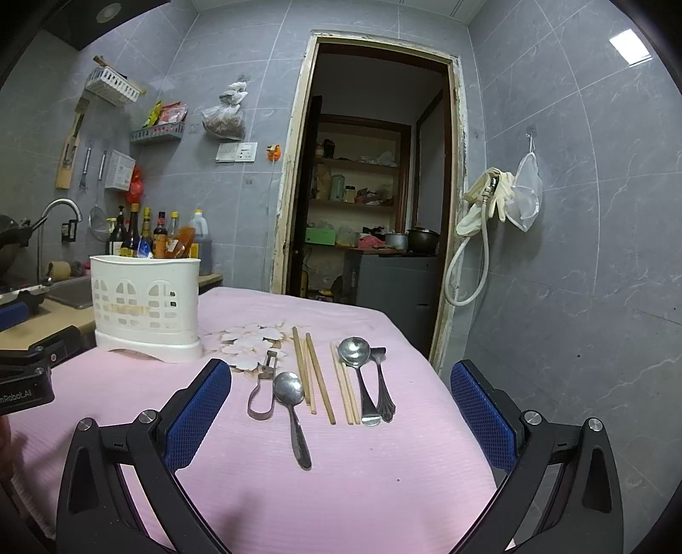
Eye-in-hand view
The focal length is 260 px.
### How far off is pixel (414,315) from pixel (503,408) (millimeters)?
1437 millimeters.

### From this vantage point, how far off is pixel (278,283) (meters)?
1.024 meters.

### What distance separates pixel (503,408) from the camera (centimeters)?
6.7 centimeters.

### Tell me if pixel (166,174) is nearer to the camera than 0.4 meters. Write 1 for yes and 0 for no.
0

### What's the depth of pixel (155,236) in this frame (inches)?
34.9 inches.

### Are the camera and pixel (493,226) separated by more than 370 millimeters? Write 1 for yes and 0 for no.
1

